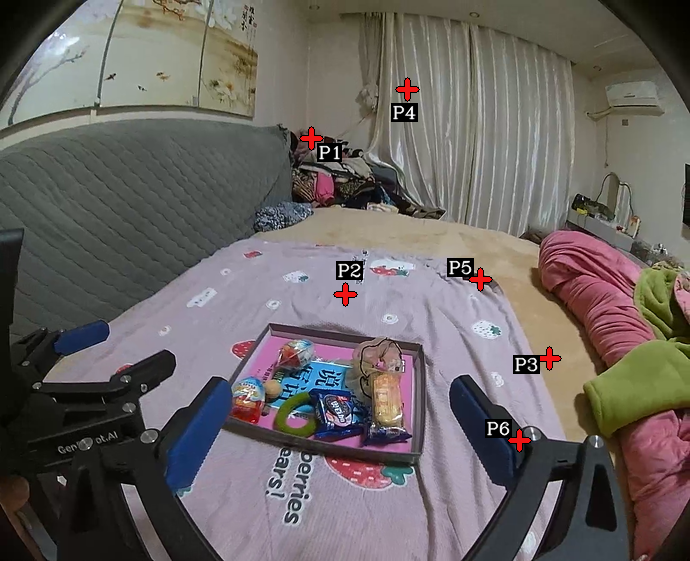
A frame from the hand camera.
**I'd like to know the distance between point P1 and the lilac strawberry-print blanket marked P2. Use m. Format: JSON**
{"value_m": 1.66}

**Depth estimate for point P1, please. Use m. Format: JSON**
{"value_m": 1.76}

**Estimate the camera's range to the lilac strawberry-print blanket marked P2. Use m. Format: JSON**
{"value_m": 0.67}

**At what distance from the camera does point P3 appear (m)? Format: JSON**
{"value_m": 0.46}

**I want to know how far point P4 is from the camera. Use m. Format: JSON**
{"value_m": 1.88}

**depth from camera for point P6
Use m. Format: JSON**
{"value_m": 0.06}

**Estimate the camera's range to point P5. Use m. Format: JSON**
{"value_m": 0.74}

